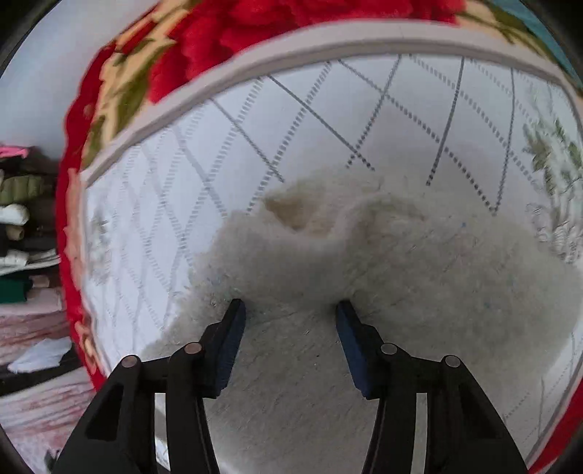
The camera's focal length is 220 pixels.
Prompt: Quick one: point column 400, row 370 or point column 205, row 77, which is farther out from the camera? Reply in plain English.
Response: Between point column 205, row 77 and point column 400, row 370, the object deeper in the scene is point column 205, row 77.

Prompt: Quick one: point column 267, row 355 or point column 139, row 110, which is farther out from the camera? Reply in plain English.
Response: Between point column 139, row 110 and point column 267, row 355, the object deeper in the scene is point column 139, row 110.

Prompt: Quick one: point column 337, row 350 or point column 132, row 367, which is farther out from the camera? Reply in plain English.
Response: Between point column 132, row 367 and point column 337, row 350, the object deeper in the scene is point column 337, row 350.

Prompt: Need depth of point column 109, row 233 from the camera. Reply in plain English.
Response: The image puts point column 109, row 233 at a depth of 185 millimeters.

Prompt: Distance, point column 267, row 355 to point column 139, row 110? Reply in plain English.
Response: Going straight from point column 267, row 355 to point column 139, row 110 covers 268 millimeters.

